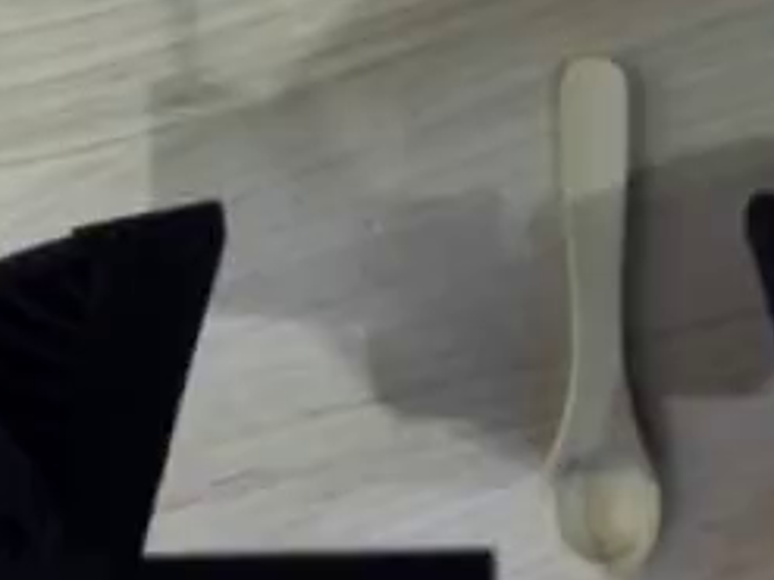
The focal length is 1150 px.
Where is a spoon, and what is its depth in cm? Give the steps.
Pixel: (593, 308)
Edges: (572, 61), (612, 571)
Size in pixels = sqrt((612 - 572)^2 + (571 - 61)^2) = 512 px
Real size: about 10.9 cm
Distance from the camera = focal length * real size / size in pixels = 1150 * 10.9 / 512 = 24.5 cm
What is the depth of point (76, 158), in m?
0.249
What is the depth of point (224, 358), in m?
0.252
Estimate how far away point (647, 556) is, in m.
0.246
